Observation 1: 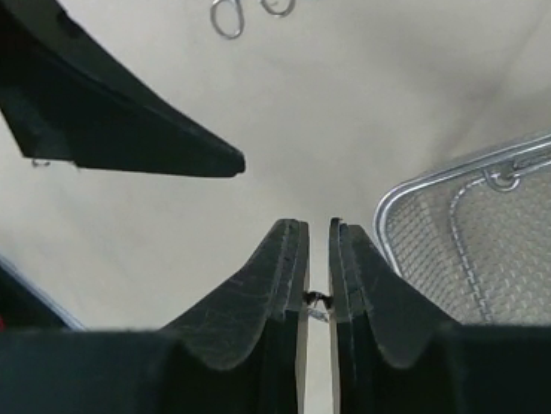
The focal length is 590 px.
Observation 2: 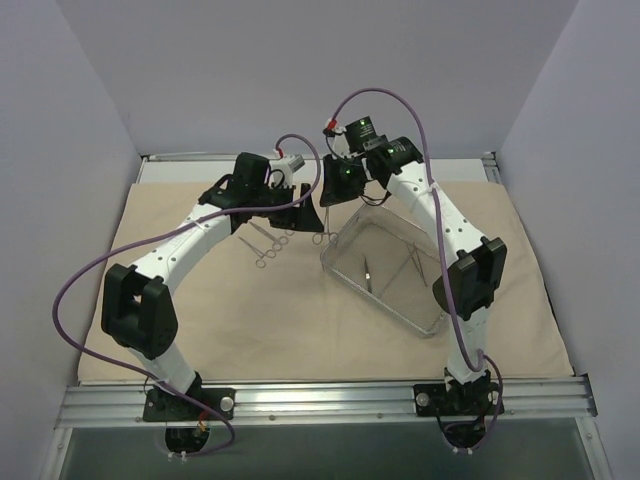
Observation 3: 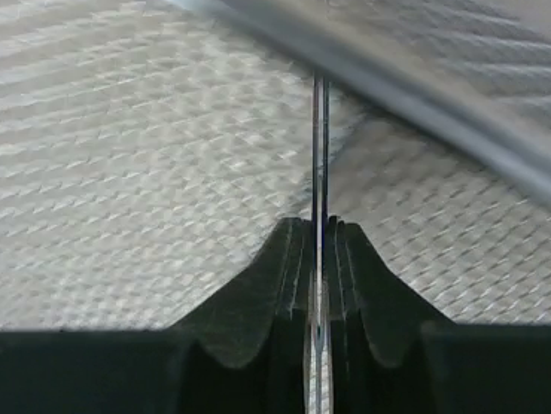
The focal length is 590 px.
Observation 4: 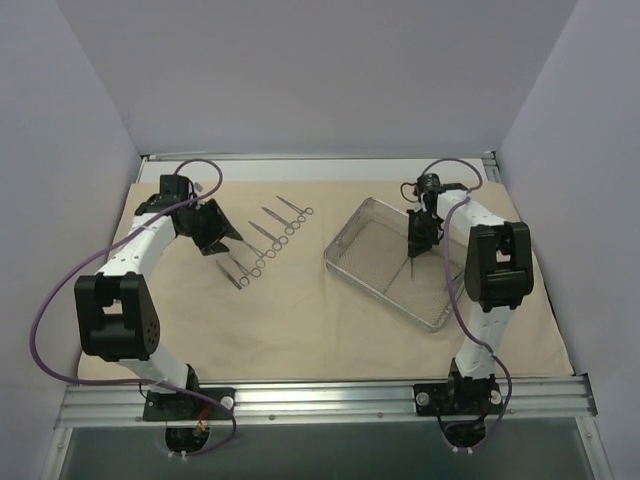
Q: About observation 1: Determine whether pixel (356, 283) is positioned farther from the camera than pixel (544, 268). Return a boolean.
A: False
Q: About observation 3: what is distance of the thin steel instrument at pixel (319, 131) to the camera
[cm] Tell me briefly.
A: The thin steel instrument at pixel (319, 131) is at a depth of 14.9 cm.
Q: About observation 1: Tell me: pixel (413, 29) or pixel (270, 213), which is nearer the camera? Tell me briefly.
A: Comparing how far pixel (413, 29) and pixel (270, 213) are from the camera, the nearer is pixel (413, 29).
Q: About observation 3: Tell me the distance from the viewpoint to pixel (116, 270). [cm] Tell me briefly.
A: The camera sees pixel (116, 270) at a depth of 20.1 cm.
